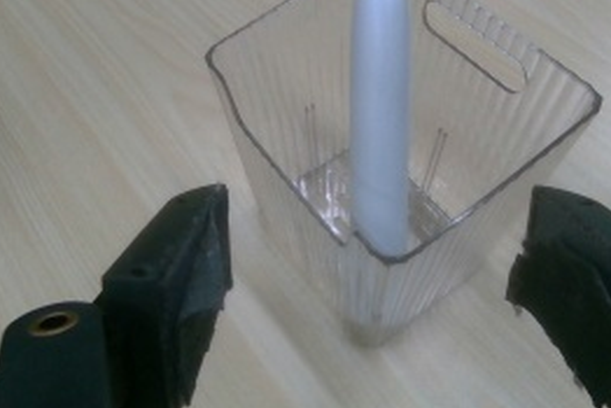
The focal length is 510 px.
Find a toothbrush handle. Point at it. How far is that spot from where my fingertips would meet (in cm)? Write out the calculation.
Where the fingertips would meet: pixel (370, 223), depth ≈ 11.2 cm
Toothbrush handle: pixel (381, 115), depth ≈ 19.2 cm
Forward = object depth - fingertip depth = 19.2 - 11.2 = 8.0 cm
Right of the fingertips ≈ 1.1 cm
Down from the fingertips ≈ -3.5 cm
Distance = sqrt(forward^2 + right^2 + down^2) = sqrt(8.0^2 + 1.1^2 + (-3.5)^2) = 8.8 cm
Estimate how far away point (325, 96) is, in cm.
24.5
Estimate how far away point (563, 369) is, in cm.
22.7
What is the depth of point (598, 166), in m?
0.286
